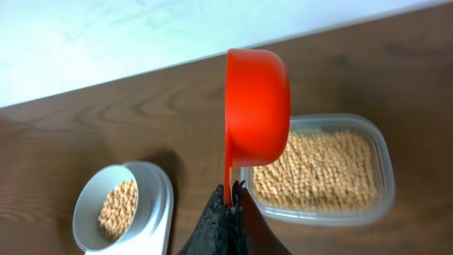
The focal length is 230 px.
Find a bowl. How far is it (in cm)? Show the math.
Position in the image: (115, 174)
Opposite edges: (72, 222), (145, 191)
Size in pixels = √((145 − 72)² + (222 − 191)²) = 79 px
Actual size ≈ 12.0 cm
Depth = focal length × actual size / size in pixels = 230 × 12.0 / 79 = 34.9 cm
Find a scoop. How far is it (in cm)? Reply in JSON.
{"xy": [257, 86], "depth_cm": 9.4}
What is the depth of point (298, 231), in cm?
29.8
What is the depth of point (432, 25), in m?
0.352
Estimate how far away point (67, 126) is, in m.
0.598
